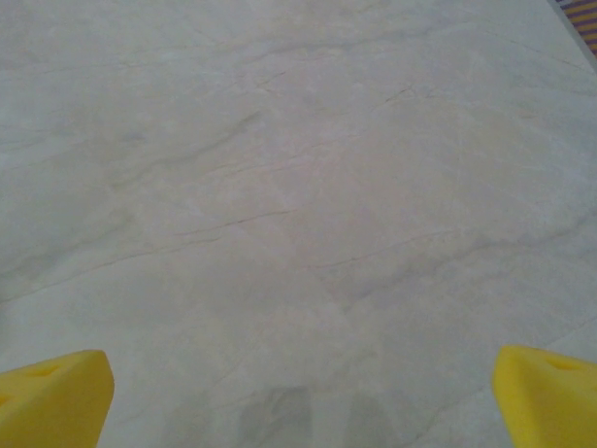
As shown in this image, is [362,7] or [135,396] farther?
[362,7]

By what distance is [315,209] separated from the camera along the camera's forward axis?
8.15 inches

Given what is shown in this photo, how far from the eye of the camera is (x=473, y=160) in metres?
0.228

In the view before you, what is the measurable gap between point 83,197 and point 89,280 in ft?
0.157

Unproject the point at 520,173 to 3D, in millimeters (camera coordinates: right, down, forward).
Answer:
(132, -30, 226)

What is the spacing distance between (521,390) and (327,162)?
0.522 feet

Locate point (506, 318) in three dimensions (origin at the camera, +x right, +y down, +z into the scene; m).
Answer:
(0.102, 0.046, 0.186)

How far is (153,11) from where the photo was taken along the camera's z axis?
0.271 meters

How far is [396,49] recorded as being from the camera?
268mm

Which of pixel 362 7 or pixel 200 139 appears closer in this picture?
pixel 200 139

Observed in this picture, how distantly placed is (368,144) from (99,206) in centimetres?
15.5

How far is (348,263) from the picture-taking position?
0.636ft

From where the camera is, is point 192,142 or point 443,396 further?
point 192,142

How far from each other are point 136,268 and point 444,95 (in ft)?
0.705

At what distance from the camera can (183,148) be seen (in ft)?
0.721

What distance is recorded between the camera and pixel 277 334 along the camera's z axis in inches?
6.94

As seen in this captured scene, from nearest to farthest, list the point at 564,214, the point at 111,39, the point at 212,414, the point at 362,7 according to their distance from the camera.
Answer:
1. the point at 212,414
2. the point at 564,214
3. the point at 111,39
4. the point at 362,7

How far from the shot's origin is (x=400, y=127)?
23.6 cm

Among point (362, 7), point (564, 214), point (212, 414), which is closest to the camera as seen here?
point (212, 414)

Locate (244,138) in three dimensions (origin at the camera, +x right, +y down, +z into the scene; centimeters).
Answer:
(-3.2, -5.1, 22.5)

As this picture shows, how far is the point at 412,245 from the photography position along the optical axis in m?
0.201

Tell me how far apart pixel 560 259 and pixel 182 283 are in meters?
0.197

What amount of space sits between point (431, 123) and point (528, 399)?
7.50 inches
